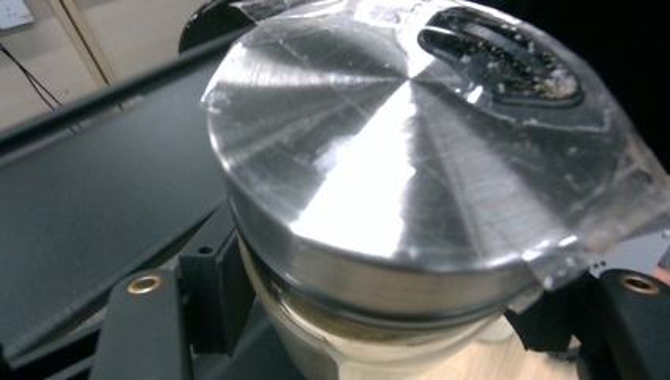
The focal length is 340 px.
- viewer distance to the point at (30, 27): 57.3 in
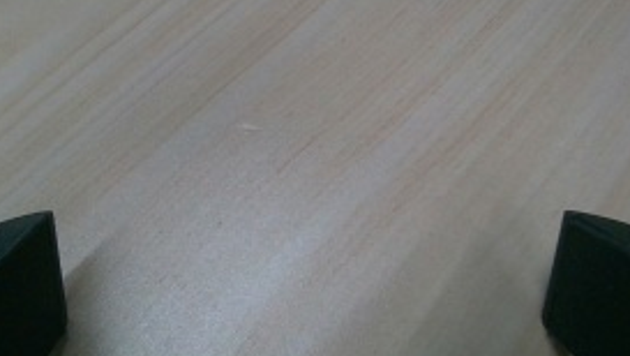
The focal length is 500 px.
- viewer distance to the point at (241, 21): 6.6 in
